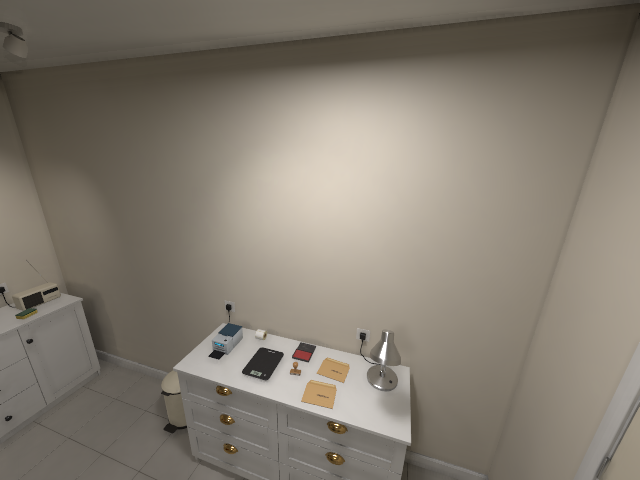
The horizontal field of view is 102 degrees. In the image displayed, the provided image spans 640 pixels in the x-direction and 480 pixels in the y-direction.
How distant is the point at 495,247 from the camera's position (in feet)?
4.076

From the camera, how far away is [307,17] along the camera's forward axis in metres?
1.039

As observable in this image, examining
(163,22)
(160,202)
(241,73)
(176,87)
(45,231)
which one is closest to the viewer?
(163,22)

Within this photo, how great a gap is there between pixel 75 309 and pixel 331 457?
2291 mm

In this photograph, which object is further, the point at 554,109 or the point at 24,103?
the point at 24,103

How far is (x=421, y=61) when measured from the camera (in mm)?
1122

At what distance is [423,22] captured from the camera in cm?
105.5

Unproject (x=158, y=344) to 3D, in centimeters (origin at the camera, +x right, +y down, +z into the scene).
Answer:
(-140.0, 90.6, 225.2)

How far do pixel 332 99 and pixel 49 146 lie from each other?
2.208 metres

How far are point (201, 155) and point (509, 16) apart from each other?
5.249ft

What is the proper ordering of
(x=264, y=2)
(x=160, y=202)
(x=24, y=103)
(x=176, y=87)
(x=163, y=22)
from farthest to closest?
(x=24, y=103) → (x=160, y=202) → (x=176, y=87) → (x=163, y=22) → (x=264, y=2)

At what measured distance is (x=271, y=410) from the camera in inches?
53.35

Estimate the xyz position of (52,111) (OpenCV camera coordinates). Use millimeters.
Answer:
(-1901, -913, 1847)

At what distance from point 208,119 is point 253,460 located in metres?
2.021

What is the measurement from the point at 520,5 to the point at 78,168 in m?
2.720

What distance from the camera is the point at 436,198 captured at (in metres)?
1.259

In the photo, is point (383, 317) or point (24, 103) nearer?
point (383, 317)

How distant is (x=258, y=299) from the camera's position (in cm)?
177.3

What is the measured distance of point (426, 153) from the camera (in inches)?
47.89

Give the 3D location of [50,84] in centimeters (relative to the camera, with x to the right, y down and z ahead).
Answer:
(-184.7, -106.6, 178.1)

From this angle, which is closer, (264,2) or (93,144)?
(264,2)

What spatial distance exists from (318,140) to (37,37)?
1.476m

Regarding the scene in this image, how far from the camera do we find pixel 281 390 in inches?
53.62
